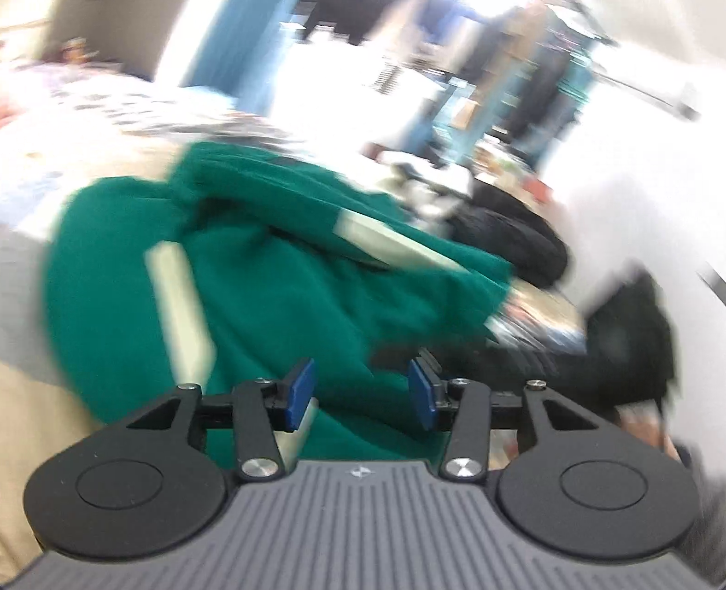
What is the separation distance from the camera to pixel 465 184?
1.005 m

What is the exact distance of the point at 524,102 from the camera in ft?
5.533

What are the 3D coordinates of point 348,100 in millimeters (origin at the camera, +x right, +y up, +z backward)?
(-105, 1424, -2250)

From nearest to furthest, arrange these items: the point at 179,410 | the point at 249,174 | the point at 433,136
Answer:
the point at 179,410 → the point at 249,174 → the point at 433,136

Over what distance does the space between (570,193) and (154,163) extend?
2478 millimetres

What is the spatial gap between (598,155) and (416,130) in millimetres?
1429

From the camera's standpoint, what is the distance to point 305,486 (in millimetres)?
56

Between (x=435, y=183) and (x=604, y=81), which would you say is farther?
(x=604, y=81)

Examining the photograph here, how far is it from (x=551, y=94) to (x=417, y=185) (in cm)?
149.7

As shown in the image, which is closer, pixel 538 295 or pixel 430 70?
pixel 538 295

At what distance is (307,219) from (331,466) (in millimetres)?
341

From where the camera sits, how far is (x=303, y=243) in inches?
15.16

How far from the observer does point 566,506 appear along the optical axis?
0.045 metres

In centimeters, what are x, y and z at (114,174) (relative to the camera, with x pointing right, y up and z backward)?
(-40.4, 19.2, -42.8)

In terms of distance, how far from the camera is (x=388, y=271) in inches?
16.18

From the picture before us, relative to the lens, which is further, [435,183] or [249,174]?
[435,183]

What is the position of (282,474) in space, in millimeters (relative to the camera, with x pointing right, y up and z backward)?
(-16, -35, -59)

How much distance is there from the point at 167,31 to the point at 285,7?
0.979 metres

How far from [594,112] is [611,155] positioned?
0.447 m

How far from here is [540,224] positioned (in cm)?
101.4

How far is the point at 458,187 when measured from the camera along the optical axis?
98.8 cm

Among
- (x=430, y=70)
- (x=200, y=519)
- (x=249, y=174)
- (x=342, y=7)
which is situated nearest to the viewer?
(x=200, y=519)

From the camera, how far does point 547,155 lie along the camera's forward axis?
229.7cm
